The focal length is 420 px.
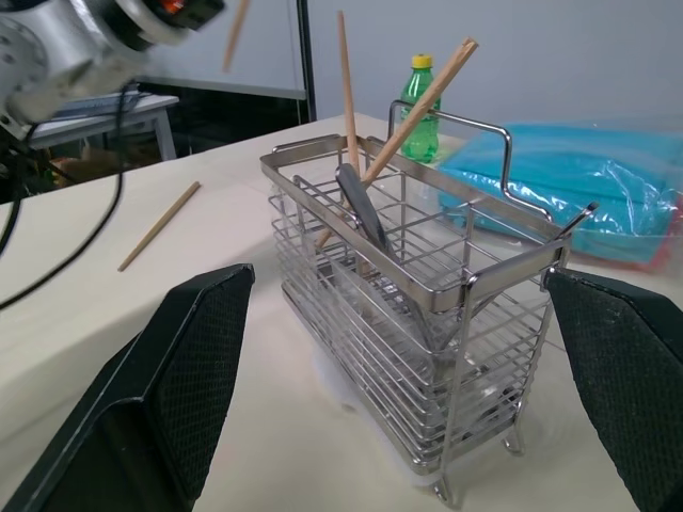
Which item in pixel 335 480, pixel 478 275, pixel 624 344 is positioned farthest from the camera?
pixel 335 480

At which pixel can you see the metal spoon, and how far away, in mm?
[363,207], 220 mm

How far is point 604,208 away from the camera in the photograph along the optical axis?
385 millimetres

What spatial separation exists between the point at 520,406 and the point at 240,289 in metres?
0.22

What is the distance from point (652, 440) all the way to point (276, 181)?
250 mm

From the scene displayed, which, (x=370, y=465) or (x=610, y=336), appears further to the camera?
(x=370, y=465)

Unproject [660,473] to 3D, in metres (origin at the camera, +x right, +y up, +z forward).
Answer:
(0.049, -0.034, 0.064)

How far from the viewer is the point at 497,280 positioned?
0.565 ft

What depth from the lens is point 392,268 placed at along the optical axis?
18.5cm

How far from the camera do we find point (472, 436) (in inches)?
9.40

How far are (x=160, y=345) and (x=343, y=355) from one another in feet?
0.80

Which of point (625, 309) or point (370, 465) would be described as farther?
point (370, 465)

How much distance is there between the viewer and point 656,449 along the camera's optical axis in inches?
2.54

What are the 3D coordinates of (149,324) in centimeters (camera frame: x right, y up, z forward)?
(-3.1, -1.2, 6.8)

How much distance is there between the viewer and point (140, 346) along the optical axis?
6.4 centimetres

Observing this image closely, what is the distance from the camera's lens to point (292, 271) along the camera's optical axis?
34.0cm

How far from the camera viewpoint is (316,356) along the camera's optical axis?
0.33 meters

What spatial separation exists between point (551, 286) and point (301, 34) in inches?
47.09
